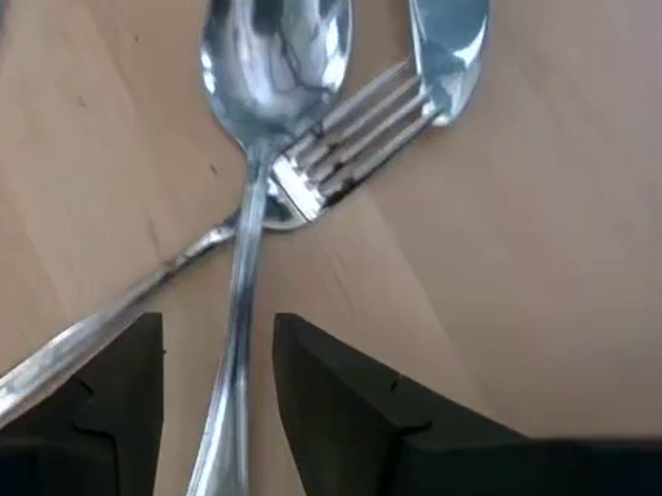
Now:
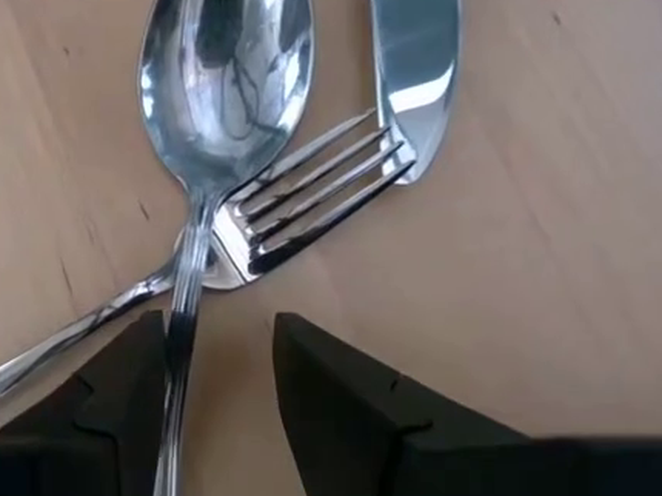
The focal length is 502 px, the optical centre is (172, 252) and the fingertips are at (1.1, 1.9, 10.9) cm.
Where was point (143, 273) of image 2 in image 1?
[213, 223]
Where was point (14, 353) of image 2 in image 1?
[107, 302]
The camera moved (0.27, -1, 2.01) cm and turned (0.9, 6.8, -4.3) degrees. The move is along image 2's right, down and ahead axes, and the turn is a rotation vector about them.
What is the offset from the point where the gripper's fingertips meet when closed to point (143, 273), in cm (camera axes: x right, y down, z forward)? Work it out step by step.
Same point in image 1: (213, 223)
Lens distortion: small
Corrected for the turn = (213, 223) rotated by (-0.9, -6.8, 4.3) degrees = (155, 232)
Disparity in y = 232 − 273 = -41 px
Pixels from centre = 232 − 252 = -20 px
Depth = (focal length × move down − pixels from centre × move ahead) ÷ disparity = (502 × (-1) − (-20) × 2.01) ÷ (-41) = (-502 − (-40.2)) ÷ (-41) = -461.8 ÷ (-41) = 11.3 cm
Right of the camera = (x − centre x) × depth ÷ focal length = (143 − 172) × 11.3 ÷ 502 = -0.7 cm
Down from the camera = (y − centre y) × depth ÷ focal length = (273 − 252) × 11.3 ÷ 502 = 0.5 cm
Offset = (right, down, depth) − fingertips = (-0.7, 0.5, 11.3) − (1.1, 1.9, 10.9) = (-1.8, -1.4, 0.4) cm
Would the fingertips close on that exact spot? maybe
